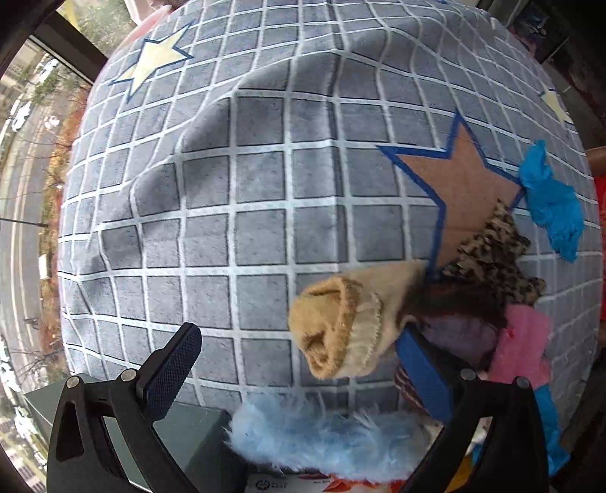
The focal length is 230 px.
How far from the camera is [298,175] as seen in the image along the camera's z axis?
0.468ft

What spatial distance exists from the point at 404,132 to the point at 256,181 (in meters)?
0.113

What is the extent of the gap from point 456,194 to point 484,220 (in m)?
0.032

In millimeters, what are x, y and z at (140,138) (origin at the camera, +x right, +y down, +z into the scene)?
(-138, -106, 150)

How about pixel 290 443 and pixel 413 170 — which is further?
pixel 413 170

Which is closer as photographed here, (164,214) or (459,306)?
(459,306)

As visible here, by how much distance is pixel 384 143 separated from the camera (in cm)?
14.0

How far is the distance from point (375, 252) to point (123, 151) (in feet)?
0.741

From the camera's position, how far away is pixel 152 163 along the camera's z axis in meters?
0.130

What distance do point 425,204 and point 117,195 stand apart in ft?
0.733

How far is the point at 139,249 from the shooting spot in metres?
0.147

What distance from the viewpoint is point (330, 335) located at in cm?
9.8

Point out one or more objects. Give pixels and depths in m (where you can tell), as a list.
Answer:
- tan fuzzy sock (341, 327): 0.095 m
- window (29, 189)
- grey checked cloth (261, 227): 0.143 m
- leopard-print cloth (492, 254): 0.106 m

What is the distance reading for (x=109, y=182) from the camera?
0.492 ft

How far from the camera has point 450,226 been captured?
135 mm

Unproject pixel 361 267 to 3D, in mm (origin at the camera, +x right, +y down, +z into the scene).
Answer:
(39, 5, 138)

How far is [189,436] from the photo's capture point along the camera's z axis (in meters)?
0.105

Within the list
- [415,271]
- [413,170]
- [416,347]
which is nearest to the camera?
[416,347]
